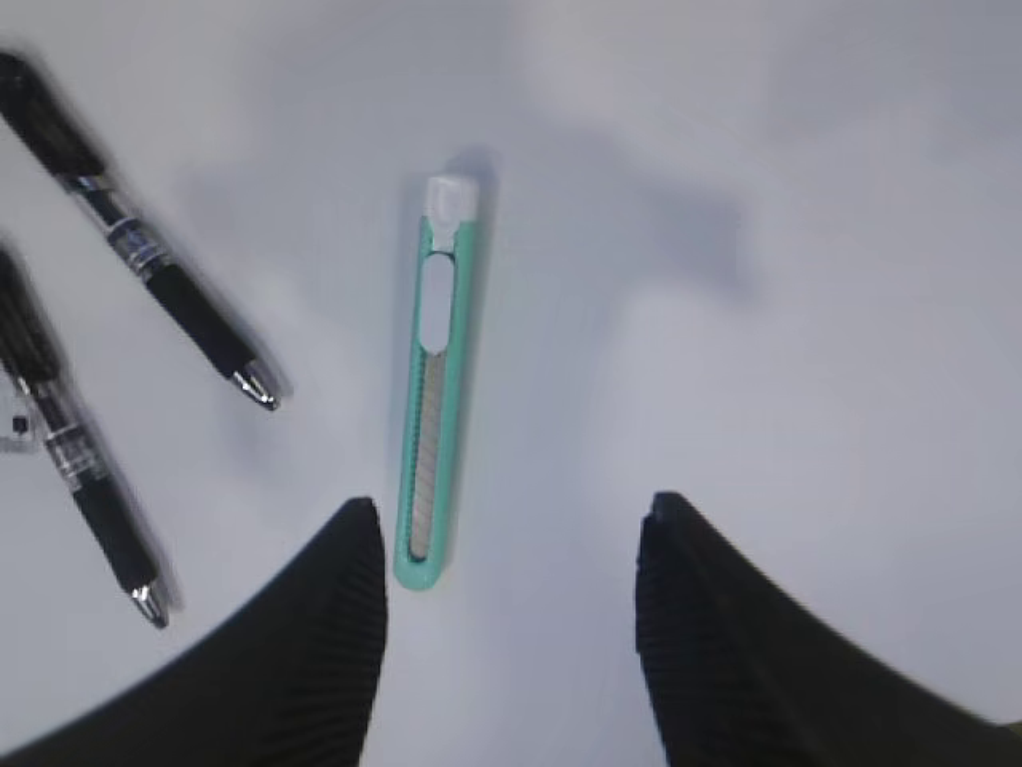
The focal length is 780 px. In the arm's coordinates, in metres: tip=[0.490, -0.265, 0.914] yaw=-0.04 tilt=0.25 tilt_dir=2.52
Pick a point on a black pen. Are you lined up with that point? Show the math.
Black pen: at (29, 111)
Where the gripper would land: (583, 328)
Offset right in the picture ≈ -0.169 m
Offset up in the picture ≈ 0.060 m
Picture right, in the arm's axes = (cos(yaw), sin(yaw)) = (cos(-0.04), sin(-0.04)) = (0.999, -0.040)
Picture up, in the arm's axes = (-sin(yaw), cos(yaw)) = (0.040, 0.999)
Move = offset right × picture right + offset up × picture up = -0.169 × (0.999, -0.040) + 0.060 × (0.040, 0.999) = (-0.166, 0.067) m
Goal = tip + move = (0.490, -0.265) + (-0.166, 0.067) = (0.324, -0.198) m
Distance to move = √((-0.166)² + 0.067²) = 0.179 m
Lined up (within 0.02 m)? 0.179 ≥ 0.02, so no
